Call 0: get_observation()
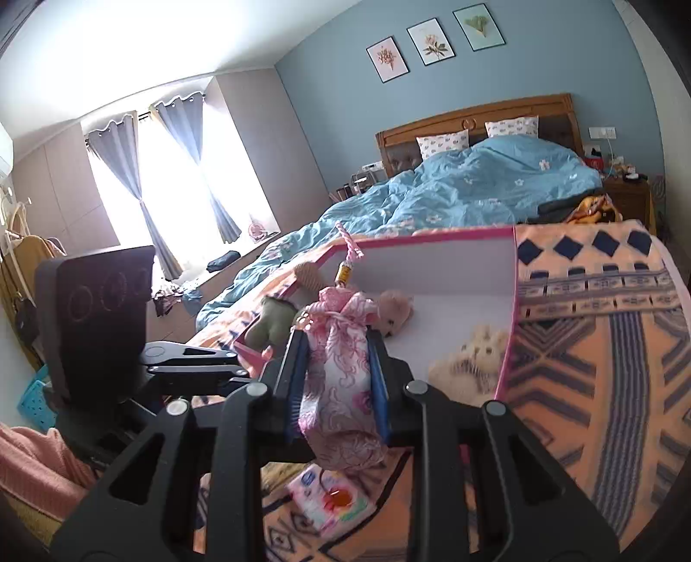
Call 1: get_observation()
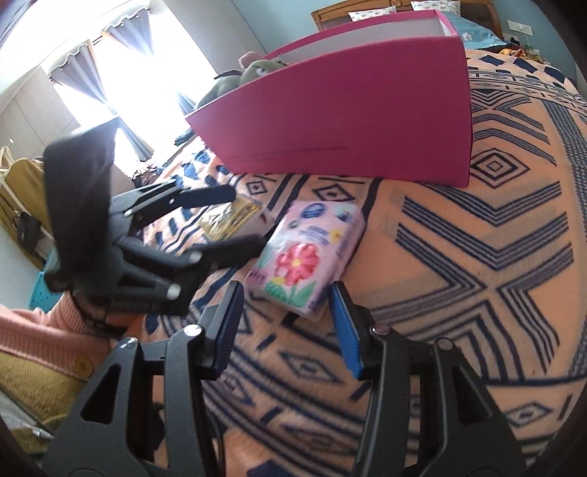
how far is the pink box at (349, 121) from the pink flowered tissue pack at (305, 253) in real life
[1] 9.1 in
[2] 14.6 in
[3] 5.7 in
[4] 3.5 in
[4]

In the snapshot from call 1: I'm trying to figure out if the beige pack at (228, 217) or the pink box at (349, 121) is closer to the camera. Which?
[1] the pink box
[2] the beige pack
[1]

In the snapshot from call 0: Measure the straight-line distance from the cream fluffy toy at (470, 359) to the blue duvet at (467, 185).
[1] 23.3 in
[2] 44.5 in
[2]

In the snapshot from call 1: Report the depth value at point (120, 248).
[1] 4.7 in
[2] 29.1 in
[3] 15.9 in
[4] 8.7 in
[1]

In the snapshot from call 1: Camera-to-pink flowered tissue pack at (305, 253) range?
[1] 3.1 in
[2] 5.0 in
[2]

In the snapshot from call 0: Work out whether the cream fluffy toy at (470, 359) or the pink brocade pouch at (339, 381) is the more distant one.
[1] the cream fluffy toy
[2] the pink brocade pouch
[1]

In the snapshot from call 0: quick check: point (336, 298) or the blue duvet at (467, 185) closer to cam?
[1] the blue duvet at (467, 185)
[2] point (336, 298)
[2]

